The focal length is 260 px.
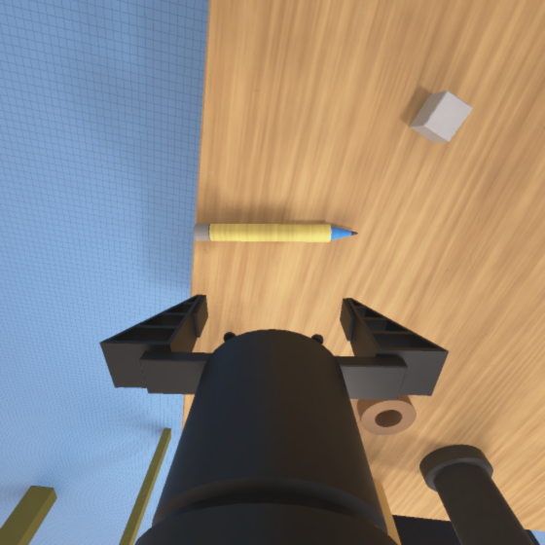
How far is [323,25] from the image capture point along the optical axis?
6.56 inches

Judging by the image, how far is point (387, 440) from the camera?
1.173 feet

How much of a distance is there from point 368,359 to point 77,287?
125.9 centimetres

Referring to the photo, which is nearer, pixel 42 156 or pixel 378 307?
pixel 378 307

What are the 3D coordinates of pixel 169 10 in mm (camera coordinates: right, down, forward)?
(-268, -683, 682)

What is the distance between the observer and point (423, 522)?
26.01 inches

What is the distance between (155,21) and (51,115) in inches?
16.39

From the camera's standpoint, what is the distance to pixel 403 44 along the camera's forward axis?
170mm

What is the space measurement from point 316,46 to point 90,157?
0.934 meters

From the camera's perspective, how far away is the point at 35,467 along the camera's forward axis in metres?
1.643

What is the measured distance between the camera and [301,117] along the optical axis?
0.189 m

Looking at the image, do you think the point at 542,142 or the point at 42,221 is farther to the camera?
the point at 42,221

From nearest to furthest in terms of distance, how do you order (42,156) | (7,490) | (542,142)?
(542,142)
(42,156)
(7,490)

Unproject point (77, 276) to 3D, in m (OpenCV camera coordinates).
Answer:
(-0.772, 0.017, 1.035)

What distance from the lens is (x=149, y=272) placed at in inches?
40.33

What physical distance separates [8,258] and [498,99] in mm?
1430

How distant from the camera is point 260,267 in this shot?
24.3cm

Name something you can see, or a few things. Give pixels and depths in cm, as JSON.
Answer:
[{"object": "marker", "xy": [269, 233], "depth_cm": 21.3}, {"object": "cube", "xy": [441, 117], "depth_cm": 17.0}]
